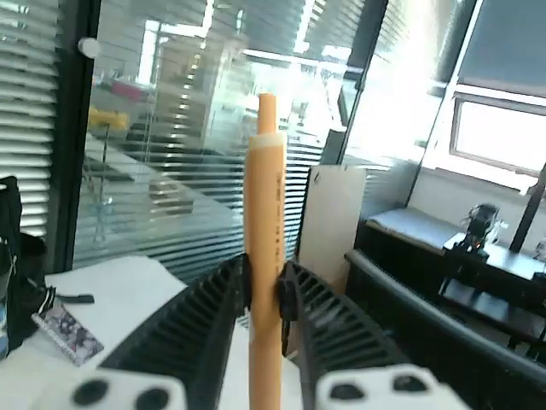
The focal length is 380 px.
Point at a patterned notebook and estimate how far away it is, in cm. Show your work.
Pixel: (69, 331)
Opposite edges: (46, 310), (91, 357)
Size in the image = √((91 - 46)² + (357 - 310)²) = 65 px
Real size ≈ 10.2 cm
Depth = focal length × real size / size in the image = 380 × 10.2 / 65 = 59.6 cm
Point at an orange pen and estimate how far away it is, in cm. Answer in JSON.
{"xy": [265, 222], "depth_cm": 12.0}
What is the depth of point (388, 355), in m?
0.09
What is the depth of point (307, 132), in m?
1.28
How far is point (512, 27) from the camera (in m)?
1.84
